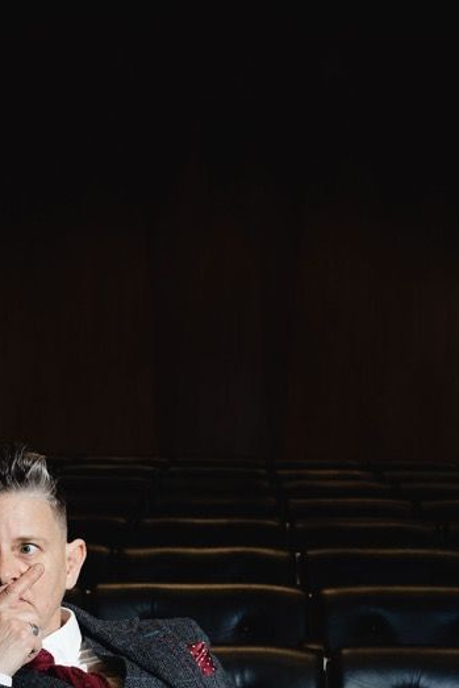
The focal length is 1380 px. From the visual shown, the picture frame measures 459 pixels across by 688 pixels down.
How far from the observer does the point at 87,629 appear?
4.89ft

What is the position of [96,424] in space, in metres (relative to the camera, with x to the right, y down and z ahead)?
(-0.88, 0.53, 9.17)

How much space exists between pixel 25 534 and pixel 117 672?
0.19 metres

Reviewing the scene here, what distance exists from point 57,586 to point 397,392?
7.89 metres

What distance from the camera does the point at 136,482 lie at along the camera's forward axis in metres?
4.53

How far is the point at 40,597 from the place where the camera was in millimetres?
1388

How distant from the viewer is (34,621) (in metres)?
1.30

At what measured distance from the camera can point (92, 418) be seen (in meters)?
9.18

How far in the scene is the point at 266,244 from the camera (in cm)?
921

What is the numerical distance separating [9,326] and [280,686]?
751 cm

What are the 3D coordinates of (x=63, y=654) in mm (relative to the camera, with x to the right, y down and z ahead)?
(-174, 323, 1423)

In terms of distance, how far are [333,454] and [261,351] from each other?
0.82 meters

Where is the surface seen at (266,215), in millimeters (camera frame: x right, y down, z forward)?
(244, -830, 9218)

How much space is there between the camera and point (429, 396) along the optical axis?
30.2 feet

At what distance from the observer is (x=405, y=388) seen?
30.2 feet

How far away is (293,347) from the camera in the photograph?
9244mm

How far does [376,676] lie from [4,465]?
0.76 m
